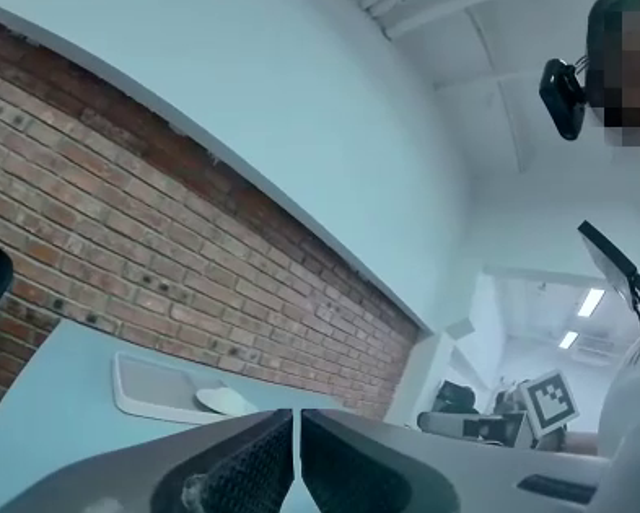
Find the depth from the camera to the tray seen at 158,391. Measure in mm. 393 millimeters
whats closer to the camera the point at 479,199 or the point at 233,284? The point at 233,284
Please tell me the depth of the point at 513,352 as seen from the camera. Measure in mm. 5017 millimeters
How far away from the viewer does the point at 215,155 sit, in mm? 809 millimeters
